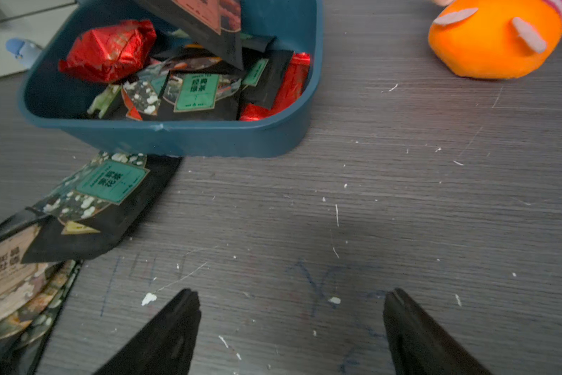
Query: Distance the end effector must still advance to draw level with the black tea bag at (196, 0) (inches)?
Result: 5.8 in
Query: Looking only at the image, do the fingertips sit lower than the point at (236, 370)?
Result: no
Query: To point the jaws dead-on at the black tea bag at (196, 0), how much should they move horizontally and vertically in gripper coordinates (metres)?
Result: left: 0.078 m / up: 0.109 m
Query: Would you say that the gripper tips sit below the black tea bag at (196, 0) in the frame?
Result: yes
